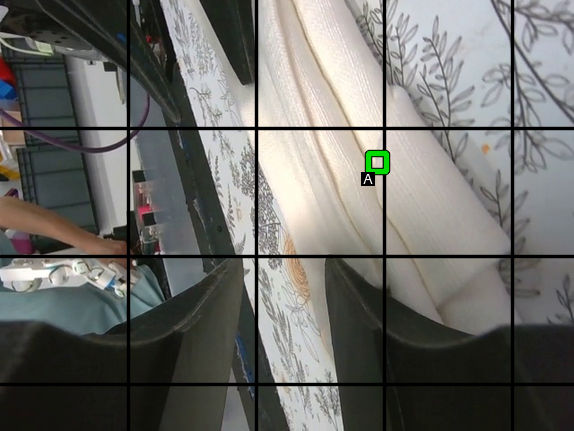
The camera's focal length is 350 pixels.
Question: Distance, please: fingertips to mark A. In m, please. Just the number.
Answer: 0.063

